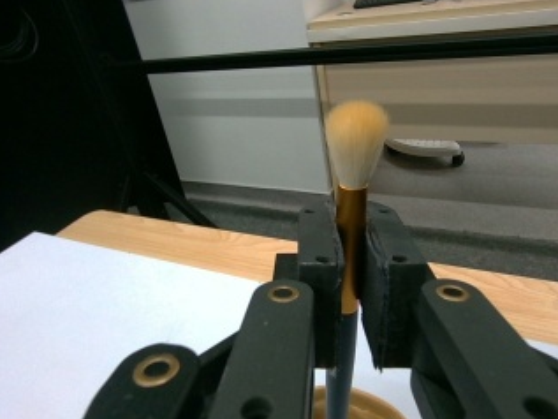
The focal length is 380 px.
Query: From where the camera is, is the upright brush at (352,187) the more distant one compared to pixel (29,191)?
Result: No
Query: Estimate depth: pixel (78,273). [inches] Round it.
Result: About 19 in
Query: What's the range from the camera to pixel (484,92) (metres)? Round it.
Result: About 1.16 m
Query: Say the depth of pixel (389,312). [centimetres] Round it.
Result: About 8 cm
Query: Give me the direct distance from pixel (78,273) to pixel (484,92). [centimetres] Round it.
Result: About 121 cm
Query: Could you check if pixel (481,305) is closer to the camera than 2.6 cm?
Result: No
